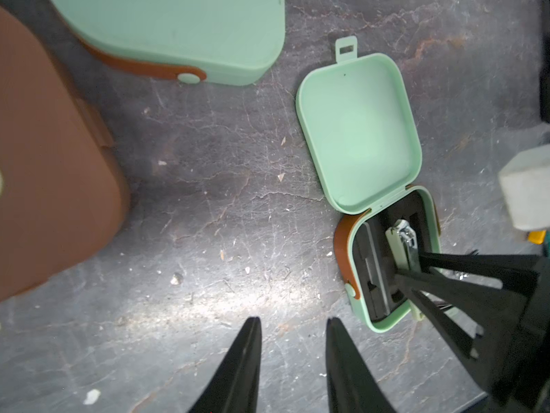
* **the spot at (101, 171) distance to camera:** 4.3 inches
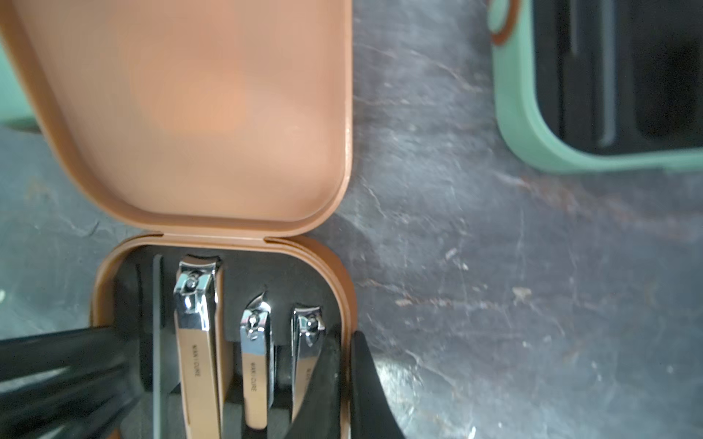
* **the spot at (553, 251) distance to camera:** 4.0 inches
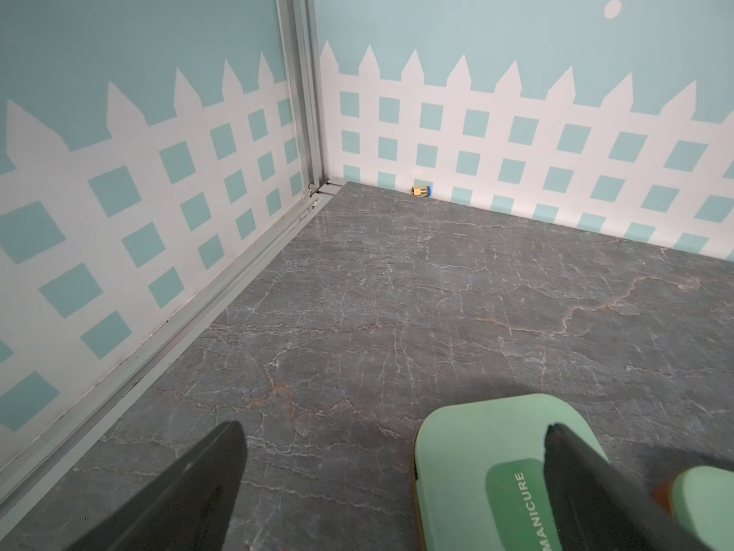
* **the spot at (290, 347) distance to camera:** 10.1 inches
